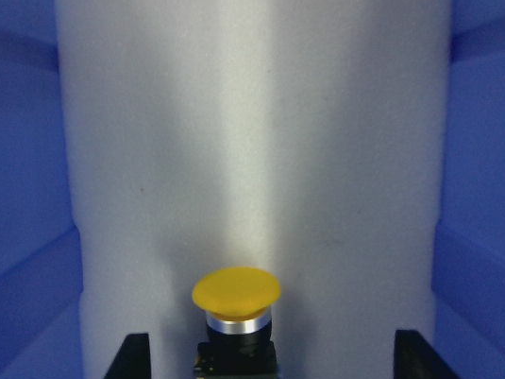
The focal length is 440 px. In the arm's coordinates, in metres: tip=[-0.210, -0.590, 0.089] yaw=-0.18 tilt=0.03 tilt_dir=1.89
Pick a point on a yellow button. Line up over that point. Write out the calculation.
Yellow button: pixel (234, 293)
Going straight down, the gripper lands at: (266, 312)
Offset right in the picture ~ -0.014 m
Offset up in the picture ~ 0.007 m
Picture right, in the arm's axes = (cos(yaw), sin(yaw)) = (cos(-0.18), sin(-0.18)) = (0.984, -0.179)
Picture up, in the arm's axes = (-sin(yaw), cos(yaw)) = (0.179, 0.984)
Move = offset right * picture right + offset up * picture up = -0.014 * (0.984, -0.179) + 0.007 * (0.179, 0.984) = (-0.013, 0.009) m
Target = tip + move = (-0.210, -0.590) + (-0.013, 0.009) = (-0.223, -0.581) m
Distance to move = sqrt((-0.013)**2 + 0.009**2) = 0.016 m
Already lined up (within 0.02 m)? 0.016 < 0.02, so yes
